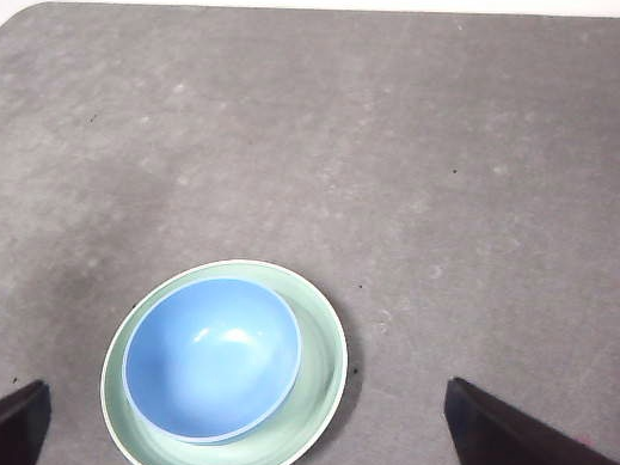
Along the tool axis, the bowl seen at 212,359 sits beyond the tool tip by 294 mm.
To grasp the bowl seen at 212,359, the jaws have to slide left.
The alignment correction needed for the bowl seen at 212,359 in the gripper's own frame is 30 mm to the left and 166 mm down.
